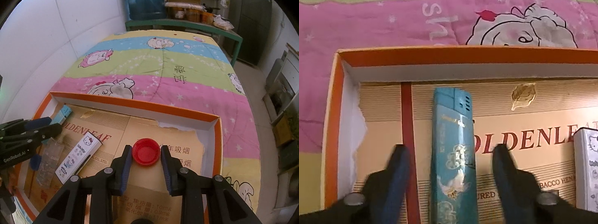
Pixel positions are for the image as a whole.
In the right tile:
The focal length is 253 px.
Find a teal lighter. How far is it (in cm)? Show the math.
Position in the image: (453, 169)
Endpoints: (431, 163), (475, 163)
Span in the image = 475 - 431 = 44 px
Actual span ~ 2.2 cm
Depth = focal length * actual span / span in the image = 253 * 2.2 / 44 = 12.7 cm
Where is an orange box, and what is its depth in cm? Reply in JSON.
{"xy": [509, 59], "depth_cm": 14.5}
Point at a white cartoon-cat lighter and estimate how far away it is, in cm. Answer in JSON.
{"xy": [595, 171], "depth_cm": 12.3}
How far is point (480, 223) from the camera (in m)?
0.114
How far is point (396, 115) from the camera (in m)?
0.142
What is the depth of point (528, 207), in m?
0.076
